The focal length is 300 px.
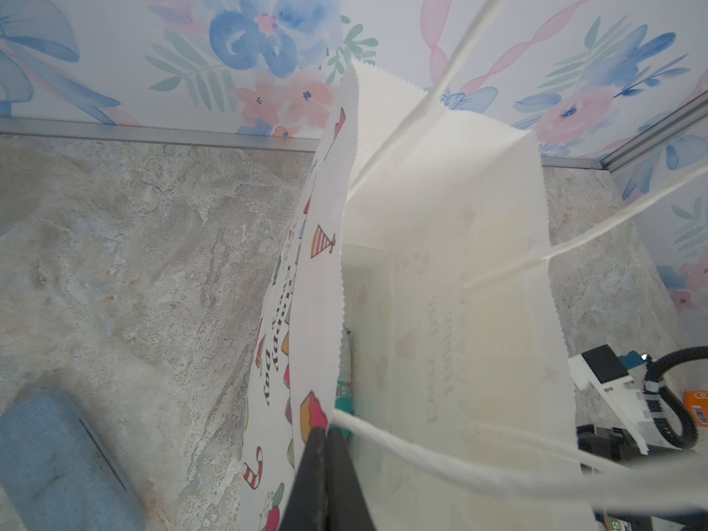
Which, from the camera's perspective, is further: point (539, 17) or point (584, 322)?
point (584, 322)

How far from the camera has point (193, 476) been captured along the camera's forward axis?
0.277 m

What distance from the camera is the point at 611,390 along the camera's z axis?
320mm

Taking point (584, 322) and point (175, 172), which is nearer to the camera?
point (175, 172)

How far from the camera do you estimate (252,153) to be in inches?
16.57

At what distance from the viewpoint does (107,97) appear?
1.151ft

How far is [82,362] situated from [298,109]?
39.2 cm

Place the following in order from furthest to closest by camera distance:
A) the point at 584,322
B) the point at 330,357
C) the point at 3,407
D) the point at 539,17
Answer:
the point at 584,322 → the point at 539,17 → the point at 3,407 → the point at 330,357

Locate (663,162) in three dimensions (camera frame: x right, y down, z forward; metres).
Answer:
(0.650, -0.205, 0.690)

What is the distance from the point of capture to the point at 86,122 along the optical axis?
36.7cm

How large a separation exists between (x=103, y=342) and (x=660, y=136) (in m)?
1.026

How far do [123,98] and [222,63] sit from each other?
0.137 m

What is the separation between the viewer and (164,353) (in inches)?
11.90

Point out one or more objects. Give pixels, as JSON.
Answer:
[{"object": "teal packet", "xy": [345, 391]}, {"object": "cord handle", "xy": [444, 468]}]

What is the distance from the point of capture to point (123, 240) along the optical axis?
0.325m

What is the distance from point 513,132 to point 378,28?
268 mm

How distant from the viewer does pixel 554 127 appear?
24.23 inches

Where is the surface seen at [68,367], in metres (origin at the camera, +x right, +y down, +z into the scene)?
(-0.284, 0.095, 0.270)
